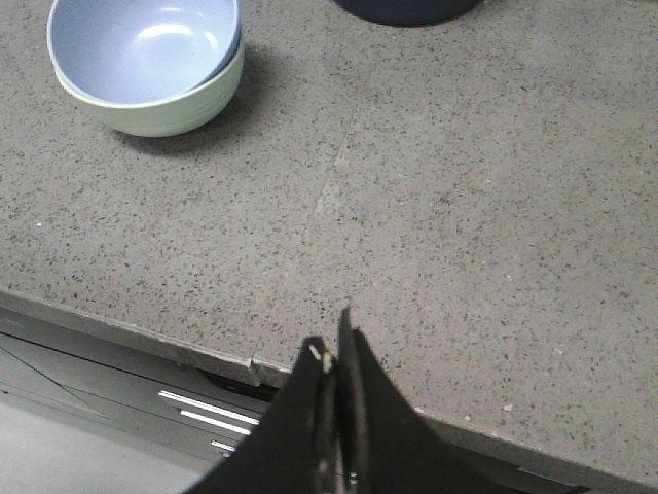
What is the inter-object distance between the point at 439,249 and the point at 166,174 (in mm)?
202

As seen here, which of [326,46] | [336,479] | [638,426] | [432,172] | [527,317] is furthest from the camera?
[326,46]

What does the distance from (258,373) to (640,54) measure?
0.392 metres

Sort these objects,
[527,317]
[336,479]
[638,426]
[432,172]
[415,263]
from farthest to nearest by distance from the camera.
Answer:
[432,172]
[415,263]
[527,317]
[638,426]
[336,479]

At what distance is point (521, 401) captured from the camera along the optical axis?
266mm

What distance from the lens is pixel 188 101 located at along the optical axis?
335 millimetres

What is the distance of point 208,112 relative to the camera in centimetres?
35.7

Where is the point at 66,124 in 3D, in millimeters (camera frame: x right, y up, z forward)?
(-210, 89, 401)

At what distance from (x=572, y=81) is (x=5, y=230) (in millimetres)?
430

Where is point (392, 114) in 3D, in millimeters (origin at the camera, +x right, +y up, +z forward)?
(46, 93, 388)

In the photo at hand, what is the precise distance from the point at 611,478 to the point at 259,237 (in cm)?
23.5

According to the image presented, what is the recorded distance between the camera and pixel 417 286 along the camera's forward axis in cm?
30.6

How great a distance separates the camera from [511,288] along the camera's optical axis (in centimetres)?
30.2

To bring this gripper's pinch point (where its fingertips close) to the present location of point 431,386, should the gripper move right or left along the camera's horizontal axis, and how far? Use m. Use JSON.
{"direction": "right", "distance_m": 0.053}

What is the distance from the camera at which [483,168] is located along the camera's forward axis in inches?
13.96

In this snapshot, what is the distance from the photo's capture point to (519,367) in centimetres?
27.6

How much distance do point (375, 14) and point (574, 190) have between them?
237 millimetres

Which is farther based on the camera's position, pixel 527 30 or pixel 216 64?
pixel 527 30

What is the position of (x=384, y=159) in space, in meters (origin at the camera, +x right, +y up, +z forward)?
(0.037, 0.056, 0.364)

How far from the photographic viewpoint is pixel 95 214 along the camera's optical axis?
0.349 m

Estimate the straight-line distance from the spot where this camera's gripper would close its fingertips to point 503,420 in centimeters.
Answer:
18.0

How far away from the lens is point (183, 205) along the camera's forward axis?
0.350 metres

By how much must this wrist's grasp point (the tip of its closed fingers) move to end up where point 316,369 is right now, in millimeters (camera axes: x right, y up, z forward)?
(-4, 7, -22)

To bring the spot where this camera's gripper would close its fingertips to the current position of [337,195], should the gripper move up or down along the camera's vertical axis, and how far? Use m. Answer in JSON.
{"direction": "up", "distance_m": 0.060}

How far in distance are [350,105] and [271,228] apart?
0.418ft

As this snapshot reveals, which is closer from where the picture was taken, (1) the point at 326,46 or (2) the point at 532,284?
(2) the point at 532,284
